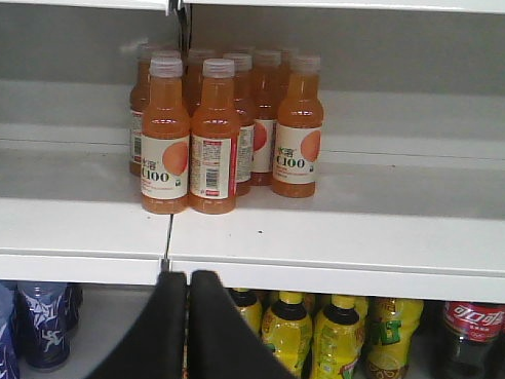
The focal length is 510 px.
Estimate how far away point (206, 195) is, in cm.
65.9
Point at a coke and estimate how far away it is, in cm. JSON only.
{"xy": [471, 325], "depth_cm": 73.5}
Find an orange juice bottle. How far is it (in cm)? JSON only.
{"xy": [216, 120], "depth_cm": 62.8}
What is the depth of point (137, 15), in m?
0.794
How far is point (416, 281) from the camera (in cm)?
55.7
